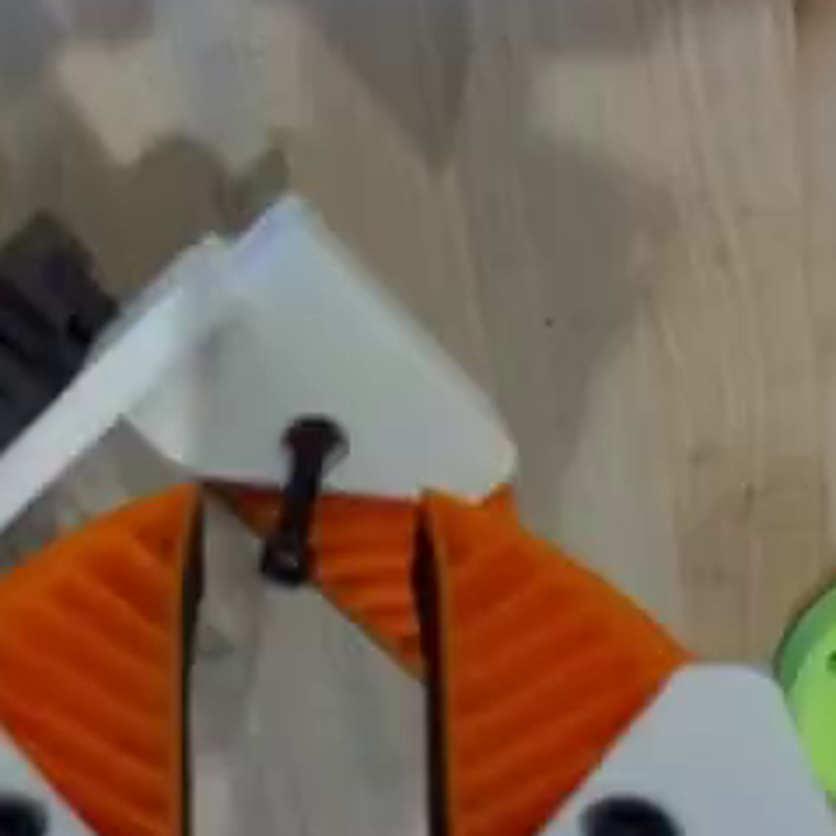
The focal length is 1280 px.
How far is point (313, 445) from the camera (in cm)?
19.5
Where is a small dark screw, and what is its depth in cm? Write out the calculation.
Pixel: (316, 435)
Edge pixels: (286, 586), (318, 417)
Apparent size = sqrt((318 - 286)^2 + (586 - 417)^2) = 172 px
Actual size ≈ 2.7 cm
Depth = focal length * actual size / apparent size = 1280 * 2.7 / 172 = 20.1 cm
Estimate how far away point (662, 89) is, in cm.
33.9
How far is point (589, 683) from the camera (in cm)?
14.6
